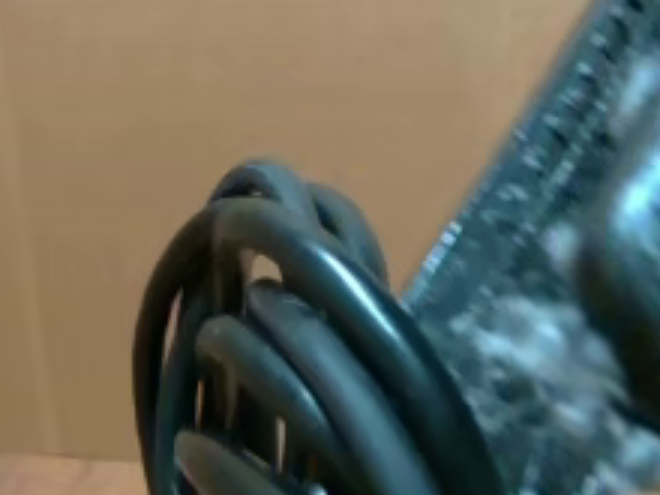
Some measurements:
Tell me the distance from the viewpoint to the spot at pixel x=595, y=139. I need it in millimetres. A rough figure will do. 93
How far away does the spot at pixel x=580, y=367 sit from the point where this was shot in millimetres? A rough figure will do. 81
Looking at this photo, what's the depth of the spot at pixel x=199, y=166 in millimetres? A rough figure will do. 744
